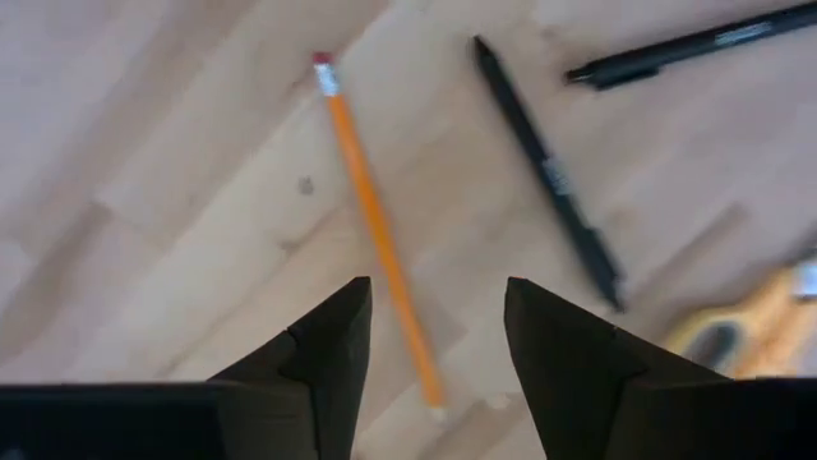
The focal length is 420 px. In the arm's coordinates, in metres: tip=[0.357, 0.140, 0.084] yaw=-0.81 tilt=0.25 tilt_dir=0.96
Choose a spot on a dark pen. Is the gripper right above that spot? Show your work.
Dark pen: pixel (549, 169)
Spot straight below the gripper: (438, 242)
Gap right in the picture ≈ 0.049 m
Gap up in the picture ≈ 0.034 m
Picture right, in the arm's axes = (cos(yaw), sin(yaw)) = (cos(-0.81), sin(-0.81)) = (0.689, -0.724)
Picture up, in the arm's axes = (-sin(yaw), cos(yaw)) = (0.724, 0.689)
Move = gap right × picture right + gap up × picture up = 0.049 × (0.689, -0.724) + 0.034 × (0.724, 0.689) = (0.058, -0.012) m
New position = tip + move = (0.357, 0.140) + (0.058, -0.012) = (0.415, 0.128) m
Distance to move = √(0.058² + (-0.012)²) = 0.059 m
Lined up (within 0.02 m)? 0.059 ≥ 0.02, so no
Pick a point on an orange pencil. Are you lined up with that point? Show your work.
Orange pencil: pixel (378, 233)
Spot straight below the gripper: (438, 242)
Gap right in the picture ≈ -0.029 m
Gap up in the picture ≈ 0.004 m
Picture right, in the arm's axes = (cos(yaw), sin(yaw)) = (cos(-0.81), sin(-0.81)) = (0.689, -0.724)
Picture up, in the arm's axes = (-sin(yaw), cos(yaw)) = (0.724, 0.689)
Move = gap right × picture right + gap up × picture up = -0.029 × (0.689, -0.724) + 0.004 × (0.724, 0.689) = (-0.017, 0.024) m
New position = tip + move = (0.357, 0.140) + (-0.017, 0.024) = (0.340, 0.164) m
Distance to move = √((-0.017)² + 0.024²) = 0.029 m
Lined up (within 0.02 m)? 0.029 ≥ 0.02, so no
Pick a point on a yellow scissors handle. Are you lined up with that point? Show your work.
Yellow scissors handle: pixel (753, 322)
Spot straight below the gripper: (438, 242)
Gap right in the picture ≈ 0.150 m
Gap up in the picture ≈ -0.038 m
Picture right, in the arm's axes = (cos(yaw), sin(yaw)) = (cos(-0.81), sin(-0.81)) = (0.689, -0.724)
Picture up, in the arm's axes = (-sin(yaw), cos(yaw)) = (0.724, 0.689)
Move = gap right × picture right + gap up × picture up = 0.150 × (0.689, -0.724) + (-0.038) × (0.724, 0.689) = (0.076, -0.135) m
New position = tip + move = (0.357, 0.140) + (0.076, -0.135) = (0.433, 0.005) m
Distance to move = √(0.076² + (-0.135)²) = 0.155 m
Lined up (within 0.02 m)? 0.155 ≥ 0.02, so no
